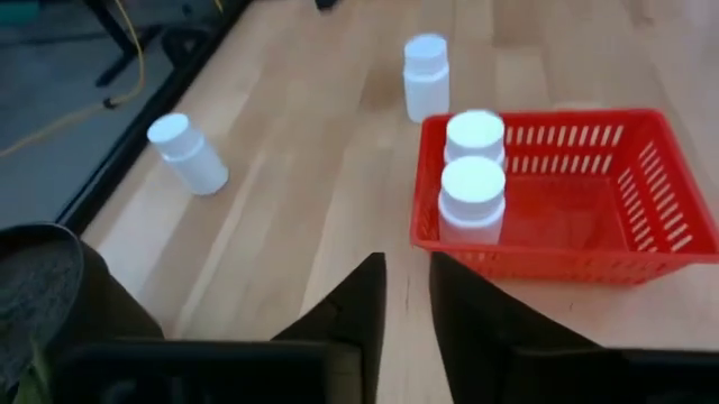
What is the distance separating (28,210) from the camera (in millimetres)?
1585

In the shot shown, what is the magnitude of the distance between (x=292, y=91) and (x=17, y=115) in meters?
2.628

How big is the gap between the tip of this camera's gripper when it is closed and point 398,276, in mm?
144

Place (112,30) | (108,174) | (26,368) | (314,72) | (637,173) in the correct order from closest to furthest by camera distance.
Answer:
(26,368), (637,173), (108,174), (314,72), (112,30)

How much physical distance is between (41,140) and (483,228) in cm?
249.2

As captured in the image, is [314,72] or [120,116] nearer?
[314,72]

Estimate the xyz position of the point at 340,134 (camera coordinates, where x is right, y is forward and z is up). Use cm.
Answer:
(-2.1, 35.3, 6.9)

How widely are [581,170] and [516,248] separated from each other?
0.120 m

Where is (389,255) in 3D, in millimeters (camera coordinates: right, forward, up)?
(19, 261, -36)

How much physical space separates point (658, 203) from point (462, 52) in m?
0.260

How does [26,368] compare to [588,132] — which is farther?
[588,132]

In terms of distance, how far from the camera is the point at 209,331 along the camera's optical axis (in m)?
0.250

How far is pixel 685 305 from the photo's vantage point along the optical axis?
0.206 metres

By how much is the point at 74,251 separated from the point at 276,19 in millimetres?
447

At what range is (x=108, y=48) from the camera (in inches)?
96.62

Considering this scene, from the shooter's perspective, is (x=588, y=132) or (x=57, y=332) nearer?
(x=57, y=332)

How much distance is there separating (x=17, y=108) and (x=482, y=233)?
2.986 m

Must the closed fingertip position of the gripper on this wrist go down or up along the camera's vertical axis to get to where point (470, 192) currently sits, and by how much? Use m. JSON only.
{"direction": "up", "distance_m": 0.026}

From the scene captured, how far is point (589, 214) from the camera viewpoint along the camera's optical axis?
251 mm

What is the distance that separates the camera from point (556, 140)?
25.7 cm

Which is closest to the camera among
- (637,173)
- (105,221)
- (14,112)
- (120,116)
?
(637,173)

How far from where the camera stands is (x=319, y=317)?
66 mm

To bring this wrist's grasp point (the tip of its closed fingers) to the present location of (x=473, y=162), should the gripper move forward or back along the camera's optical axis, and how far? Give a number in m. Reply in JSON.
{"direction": "forward", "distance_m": 0.100}

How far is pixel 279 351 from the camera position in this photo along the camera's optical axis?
0.113 ft

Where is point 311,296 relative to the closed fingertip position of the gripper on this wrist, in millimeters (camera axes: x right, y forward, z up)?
(-46, 142, -44)

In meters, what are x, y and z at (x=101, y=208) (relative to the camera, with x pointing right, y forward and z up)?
(-0.254, 0.350, -0.003)

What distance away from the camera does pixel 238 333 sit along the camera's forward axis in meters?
0.245
